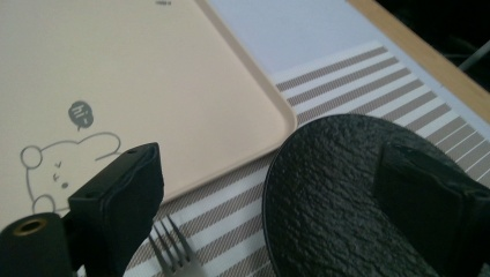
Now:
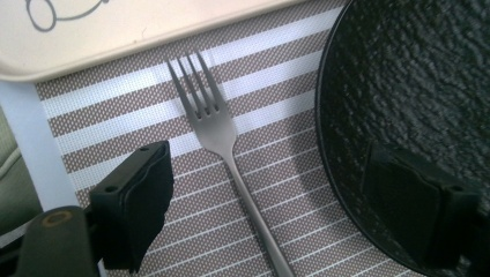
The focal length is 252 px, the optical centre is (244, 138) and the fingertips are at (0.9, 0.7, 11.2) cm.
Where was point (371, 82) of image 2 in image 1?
[305, 214]
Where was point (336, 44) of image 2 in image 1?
[270, 192]
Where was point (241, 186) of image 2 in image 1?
out of view
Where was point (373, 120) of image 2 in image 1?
[316, 243]
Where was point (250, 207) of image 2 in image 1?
out of view
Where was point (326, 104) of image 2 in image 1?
[274, 238]
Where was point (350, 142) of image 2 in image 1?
[303, 266]
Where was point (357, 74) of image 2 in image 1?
[292, 210]
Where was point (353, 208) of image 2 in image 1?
out of view
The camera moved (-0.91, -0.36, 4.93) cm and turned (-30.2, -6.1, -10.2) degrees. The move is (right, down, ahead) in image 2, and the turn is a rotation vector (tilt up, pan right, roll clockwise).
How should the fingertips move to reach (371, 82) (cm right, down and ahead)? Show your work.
In image 1: (305, 214)
Lens distortion: small
Without the rotation = (305, 214) rotated by (30.2, 6.1, 10.2) degrees = (330, 91)
Parallax in x = 330 - 371 = -41 px
Pixels from centre = 330 - 244 = 86 px
Depth = (focal length * move right - pixels from centre * move ahead) / parallax = (252 * (-0.91) - 86 * 4.93) / (-41) = (-229.32 - 423.98) / (-41) = -653.3 / (-41) = 15.9 cm
Right of the camera = (x - centre x) * depth / focal length = (371 - 244) * 15.9 / 252 = 8.0 cm
Down from the camera = (y - centre y) * depth / focal length = (82 - 138) * 15.9 / 252 = -3.5 cm
From the fingertips = (right, down, depth) - fingertips = (8.0, -3.5, 15.9) - (0.9, 0.7, 11.2) = (7.1, -4.2, 4.7) cm
Is that point where the fingertips would close? no
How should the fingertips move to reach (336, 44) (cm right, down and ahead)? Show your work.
In image 1: (270, 192)
Lens distortion: small
Without the rotation = (270, 192) rotated by (30.2, 6.1, 10.2) degrees = (301, 63)
Parallax in x = 301 - 336 = -35 px
Pixels from centre = 301 - 244 = 57 px
Depth = (focal length * move right - pixels from centre * move ahead) / parallax = (252 * (-0.91) - 57 * 4.93) / (-35) = (-229.32 - 281.01) / (-35) = -510.33 / (-35) = 14.6 cm
Right of the camera = (x - centre x) * depth / focal length = (336 - 244) * 14.6 / 252 = 5.3 cm
Down from the camera = (y - centre y) * depth / focal length = (44 - 138) * 14.6 / 252 = -5.4 cm
From the fingertips = (right, down, depth) - fingertips = (5.3, -5.4, 14.6) - (0.9, 0.7, 11.2) = (4.4, -6.1, 3.4) cm
Is that point where the fingertips would close? no
